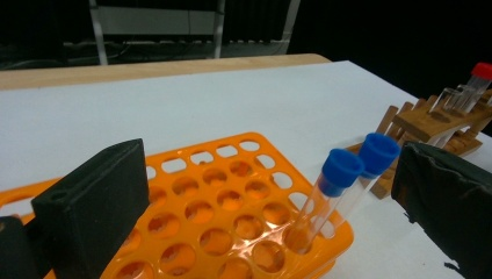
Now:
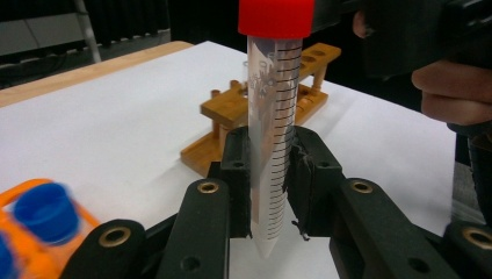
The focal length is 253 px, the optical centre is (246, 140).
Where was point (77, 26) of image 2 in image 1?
[212, 22]
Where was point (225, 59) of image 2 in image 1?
[366, 81]
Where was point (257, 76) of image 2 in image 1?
moved
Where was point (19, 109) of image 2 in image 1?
[207, 79]
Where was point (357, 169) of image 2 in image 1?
out of view
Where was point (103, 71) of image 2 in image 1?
[258, 65]
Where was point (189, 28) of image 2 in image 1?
[308, 44]
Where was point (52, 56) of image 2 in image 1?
[182, 42]
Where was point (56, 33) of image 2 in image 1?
[195, 25]
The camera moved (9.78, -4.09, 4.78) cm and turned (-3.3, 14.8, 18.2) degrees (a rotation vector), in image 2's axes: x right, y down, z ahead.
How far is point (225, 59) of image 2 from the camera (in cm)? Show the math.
Same point in image 1: (366, 81)
Lens distortion: small
Without the rotation = (366, 81) rotated by (3.3, -14.8, -18.2) degrees = (271, 48)
Shift in x = 271 - 225 = 46 px
Pixels from centre = 271 - 246 = 25 px
Depth = (focal length × move right - pixels from centre × move ahead) / shift = (253 × 9.78 - 25 × 4.78) / 46 = (2474.34 - 119.5) / 46 = 2354.84 / 46 = 51.2 cm
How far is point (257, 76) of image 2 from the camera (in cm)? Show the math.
Same point in image 1: it moved, so can't triangulate
Depth ≈ 7.1 cm
